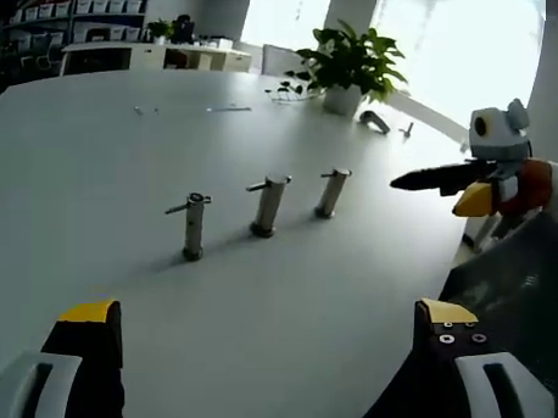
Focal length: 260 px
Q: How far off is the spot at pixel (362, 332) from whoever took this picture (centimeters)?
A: roughly 19.8 centimeters
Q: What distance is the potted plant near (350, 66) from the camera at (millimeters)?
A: roughly 774 millimeters
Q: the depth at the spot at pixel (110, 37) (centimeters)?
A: roughly 312.4 centimeters
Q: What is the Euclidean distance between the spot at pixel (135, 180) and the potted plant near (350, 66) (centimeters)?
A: roughly 79.9 centimeters
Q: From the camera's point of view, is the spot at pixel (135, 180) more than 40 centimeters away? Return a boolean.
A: false
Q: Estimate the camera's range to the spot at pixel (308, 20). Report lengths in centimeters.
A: roughly 274.6 centimeters
